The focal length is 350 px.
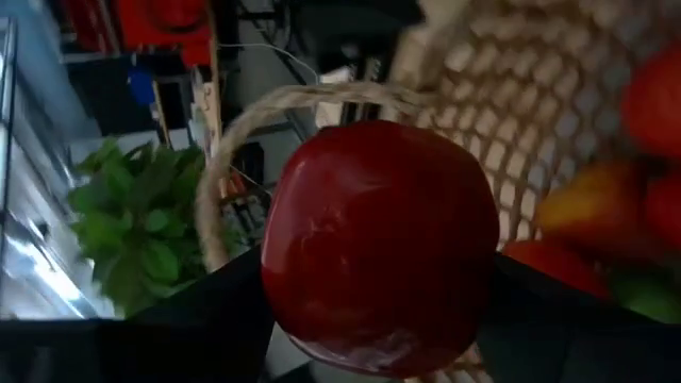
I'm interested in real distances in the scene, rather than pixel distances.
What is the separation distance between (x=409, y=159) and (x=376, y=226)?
0.017m

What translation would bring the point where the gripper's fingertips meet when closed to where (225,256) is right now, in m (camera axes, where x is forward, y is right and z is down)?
(0.079, -0.075, 0.015)

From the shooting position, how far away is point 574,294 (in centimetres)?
6.9

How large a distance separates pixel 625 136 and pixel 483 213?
0.243 metres

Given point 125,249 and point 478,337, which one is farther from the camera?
point 125,249

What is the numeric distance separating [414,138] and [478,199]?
0.020 m

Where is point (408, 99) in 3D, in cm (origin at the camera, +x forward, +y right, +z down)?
(19.7, 3.7, -5.5)

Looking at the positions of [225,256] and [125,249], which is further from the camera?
[125,249]

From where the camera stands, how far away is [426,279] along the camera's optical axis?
7.4 centimetres

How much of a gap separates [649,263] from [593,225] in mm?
40

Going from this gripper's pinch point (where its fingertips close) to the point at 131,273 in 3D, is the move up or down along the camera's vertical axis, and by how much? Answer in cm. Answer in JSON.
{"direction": "down", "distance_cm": 5.6}

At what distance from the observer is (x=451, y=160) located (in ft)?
0.266

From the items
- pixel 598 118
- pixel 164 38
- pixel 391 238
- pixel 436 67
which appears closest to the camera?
pixel 391 238

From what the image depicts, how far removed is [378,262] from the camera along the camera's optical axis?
72mm

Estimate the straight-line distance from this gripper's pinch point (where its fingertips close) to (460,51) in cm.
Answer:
13.1

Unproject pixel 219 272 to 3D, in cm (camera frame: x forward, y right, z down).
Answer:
(7.6, -2.7, 1.7)

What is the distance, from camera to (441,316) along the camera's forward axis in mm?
76

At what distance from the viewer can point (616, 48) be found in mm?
218

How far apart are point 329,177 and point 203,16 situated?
6.833ft

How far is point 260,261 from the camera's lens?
0.274 feet

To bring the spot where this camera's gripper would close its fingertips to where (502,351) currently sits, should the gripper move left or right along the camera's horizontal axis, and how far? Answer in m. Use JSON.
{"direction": "right", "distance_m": 0.027}

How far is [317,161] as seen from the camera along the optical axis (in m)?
0.077

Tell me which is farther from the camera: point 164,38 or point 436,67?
point 164,38

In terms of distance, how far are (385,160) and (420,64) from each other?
12.4 centimetres

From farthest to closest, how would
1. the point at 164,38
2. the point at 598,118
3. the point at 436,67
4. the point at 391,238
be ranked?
the point at 164,38 > the point at 598,118 > the point at 436,67 > the point at 391,238

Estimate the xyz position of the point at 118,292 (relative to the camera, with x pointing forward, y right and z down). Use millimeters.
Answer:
(342, -224, 97)

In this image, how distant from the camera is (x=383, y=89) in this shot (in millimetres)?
194
